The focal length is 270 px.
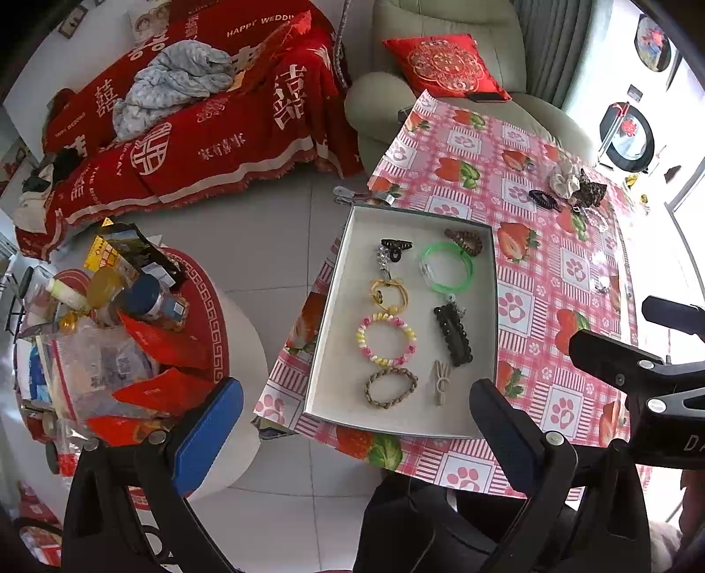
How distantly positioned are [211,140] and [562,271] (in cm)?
122.9

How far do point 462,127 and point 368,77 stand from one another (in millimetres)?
530

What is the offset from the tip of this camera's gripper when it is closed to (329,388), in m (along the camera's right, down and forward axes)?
(-0.031, 0.070, 0.185)

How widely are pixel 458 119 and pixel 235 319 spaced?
30.03 inches

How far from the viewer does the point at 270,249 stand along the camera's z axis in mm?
1045

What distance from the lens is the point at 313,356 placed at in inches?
11.73

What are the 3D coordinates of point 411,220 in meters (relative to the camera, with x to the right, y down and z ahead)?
(0.083, -0.120, 0.385)

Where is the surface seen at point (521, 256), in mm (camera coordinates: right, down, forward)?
(266, -71, 375)

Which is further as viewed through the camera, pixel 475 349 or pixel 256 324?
pixel 256 324

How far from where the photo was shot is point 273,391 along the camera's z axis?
29.5cm

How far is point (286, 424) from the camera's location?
0.297 meters

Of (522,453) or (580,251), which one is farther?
(580,251)

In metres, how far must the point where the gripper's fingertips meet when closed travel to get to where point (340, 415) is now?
0.198

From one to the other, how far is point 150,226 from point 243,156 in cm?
72.3

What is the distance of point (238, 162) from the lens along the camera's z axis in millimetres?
970

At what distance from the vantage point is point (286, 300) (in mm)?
960

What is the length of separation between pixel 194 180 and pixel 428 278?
1.185 meters

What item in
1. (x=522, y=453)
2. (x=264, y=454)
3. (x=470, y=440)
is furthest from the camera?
(x=264, y=454)

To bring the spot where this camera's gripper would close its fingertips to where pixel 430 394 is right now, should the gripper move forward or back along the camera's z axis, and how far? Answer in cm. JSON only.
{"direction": "forward", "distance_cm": 17.3}

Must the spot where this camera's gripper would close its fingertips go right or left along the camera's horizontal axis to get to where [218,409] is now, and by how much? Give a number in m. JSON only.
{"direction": "left", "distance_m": 0.051}

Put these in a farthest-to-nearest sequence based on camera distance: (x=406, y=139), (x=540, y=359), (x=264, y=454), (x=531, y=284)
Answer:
(x=264, y=454), (x=406, y=139), (x=531, y=284), (x=540, y=359)

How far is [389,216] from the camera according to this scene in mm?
387

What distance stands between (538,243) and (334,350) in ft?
1.240

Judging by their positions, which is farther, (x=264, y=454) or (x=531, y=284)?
(x=264, y=454)

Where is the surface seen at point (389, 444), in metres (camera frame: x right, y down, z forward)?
(0.040, 0.169, 0.288)

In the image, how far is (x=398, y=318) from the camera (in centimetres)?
34.2

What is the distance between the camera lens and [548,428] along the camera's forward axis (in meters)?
0.274
